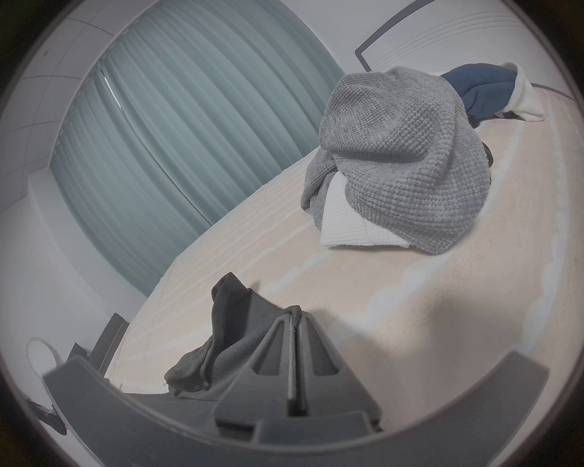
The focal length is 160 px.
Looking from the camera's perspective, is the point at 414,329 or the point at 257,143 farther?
the point at 257,143

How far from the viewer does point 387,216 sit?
0.086 metres

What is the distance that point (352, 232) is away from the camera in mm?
120

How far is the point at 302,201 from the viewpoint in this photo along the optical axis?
246 mm

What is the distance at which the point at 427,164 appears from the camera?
0.201 feet

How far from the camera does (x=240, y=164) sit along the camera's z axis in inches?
45.71

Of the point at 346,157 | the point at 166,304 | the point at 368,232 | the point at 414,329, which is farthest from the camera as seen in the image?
the point at 166,304

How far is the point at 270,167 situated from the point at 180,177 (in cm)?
78.8

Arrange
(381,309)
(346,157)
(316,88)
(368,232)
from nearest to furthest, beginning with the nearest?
(381,309) → (368,232) → (346,157) → (316,88)

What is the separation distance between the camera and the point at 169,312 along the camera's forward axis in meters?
0.296

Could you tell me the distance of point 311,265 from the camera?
15.2 cm

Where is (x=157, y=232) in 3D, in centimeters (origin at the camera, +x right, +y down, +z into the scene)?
(-136.7, -1.4, 130.8)

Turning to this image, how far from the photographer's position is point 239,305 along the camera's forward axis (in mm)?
147

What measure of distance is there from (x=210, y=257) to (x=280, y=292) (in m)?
0.347

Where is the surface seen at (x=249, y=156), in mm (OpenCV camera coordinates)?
(-335, -608, 1148)

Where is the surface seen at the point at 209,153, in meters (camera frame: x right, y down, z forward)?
(-0.660, -0.636, 1.089)

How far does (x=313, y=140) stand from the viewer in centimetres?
117.1

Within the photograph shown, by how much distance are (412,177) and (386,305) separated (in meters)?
0.075

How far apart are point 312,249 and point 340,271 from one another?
0.166 feet

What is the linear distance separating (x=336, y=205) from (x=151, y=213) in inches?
70.08

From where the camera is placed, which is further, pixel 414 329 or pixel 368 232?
pixel 368 232

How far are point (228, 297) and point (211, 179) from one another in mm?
1299
